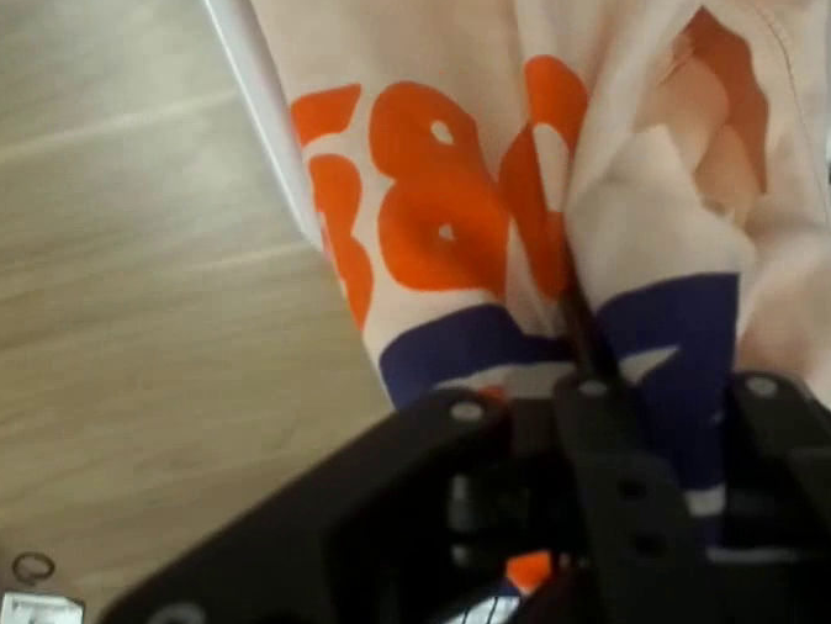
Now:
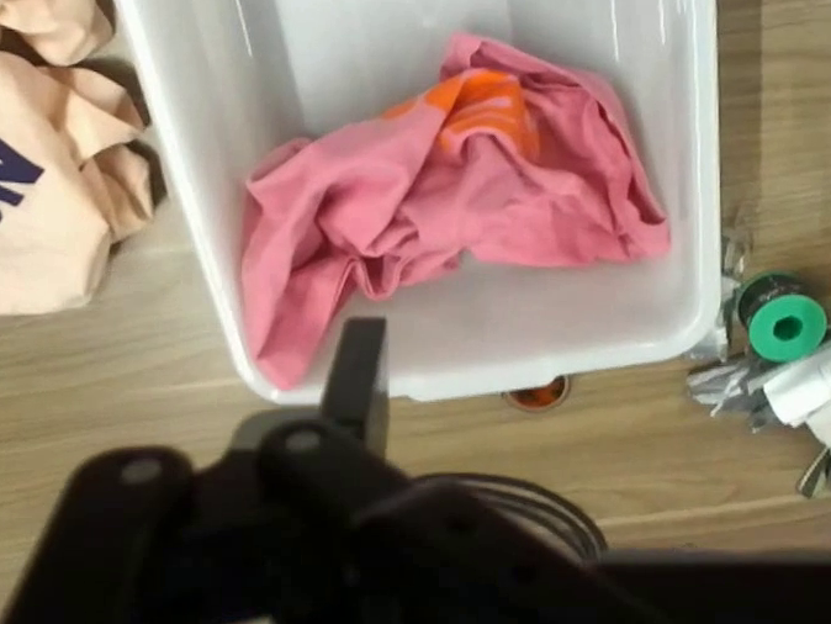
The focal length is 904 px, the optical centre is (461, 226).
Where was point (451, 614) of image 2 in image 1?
on the gripper
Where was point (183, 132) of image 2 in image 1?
out of view
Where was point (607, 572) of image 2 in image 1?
on the gripper
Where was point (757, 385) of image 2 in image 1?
out of view
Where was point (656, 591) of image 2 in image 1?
on the gripper
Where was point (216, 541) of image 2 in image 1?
on the gripper
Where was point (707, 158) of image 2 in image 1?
out of view
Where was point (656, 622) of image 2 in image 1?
on the gripper
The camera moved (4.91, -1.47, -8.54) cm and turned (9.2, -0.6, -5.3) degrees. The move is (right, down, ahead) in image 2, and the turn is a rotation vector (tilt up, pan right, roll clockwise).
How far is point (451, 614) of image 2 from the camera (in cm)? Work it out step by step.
Match in image 1: it moves with the camera, so can't triangulate
Depth by eye ≈ 8.3 cm
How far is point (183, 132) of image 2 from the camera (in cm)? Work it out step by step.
Match in image 1: out of view, so can't triangulate
Depth by eye ≈ 44.4 cm
